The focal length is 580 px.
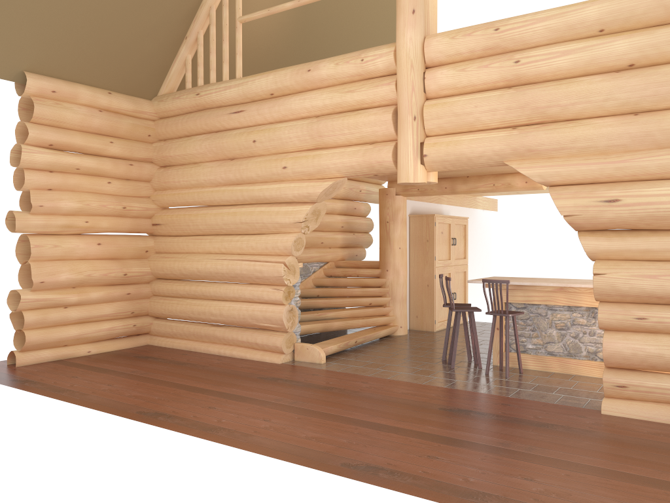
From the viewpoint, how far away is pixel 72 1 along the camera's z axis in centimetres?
841

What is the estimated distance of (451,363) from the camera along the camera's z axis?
842cm

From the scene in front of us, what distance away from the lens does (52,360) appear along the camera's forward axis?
354 inches

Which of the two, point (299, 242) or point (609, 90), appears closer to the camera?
point (609, 90)

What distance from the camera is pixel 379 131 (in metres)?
7.81

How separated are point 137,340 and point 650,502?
27.7 ft

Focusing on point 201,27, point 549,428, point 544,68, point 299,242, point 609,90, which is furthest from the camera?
point 201,27

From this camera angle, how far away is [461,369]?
8.37 m

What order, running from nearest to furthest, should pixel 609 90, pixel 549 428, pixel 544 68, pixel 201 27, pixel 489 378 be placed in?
pixel 549 428
pixel 609 90
pixel 544 68
pixel 489 378
pixel 201 27

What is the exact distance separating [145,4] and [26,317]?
204 inches

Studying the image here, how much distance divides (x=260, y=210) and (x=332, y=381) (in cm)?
300

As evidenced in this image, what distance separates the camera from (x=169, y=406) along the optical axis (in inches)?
255

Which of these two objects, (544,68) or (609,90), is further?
(544,68)

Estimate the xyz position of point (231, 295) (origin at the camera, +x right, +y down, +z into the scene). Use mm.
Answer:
(-1662, 712, 9358)

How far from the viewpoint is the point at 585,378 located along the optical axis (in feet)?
25.4

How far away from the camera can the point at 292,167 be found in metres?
8.61

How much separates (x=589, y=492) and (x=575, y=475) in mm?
297

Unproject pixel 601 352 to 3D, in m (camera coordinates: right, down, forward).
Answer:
(3.60, 1.36, 7.84)

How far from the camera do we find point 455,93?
7.34 m

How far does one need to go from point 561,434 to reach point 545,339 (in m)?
2.91

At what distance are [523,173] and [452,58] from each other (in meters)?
1.76

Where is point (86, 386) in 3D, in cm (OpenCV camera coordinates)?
(-317, 172, 739)

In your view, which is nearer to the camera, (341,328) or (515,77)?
(515,77)
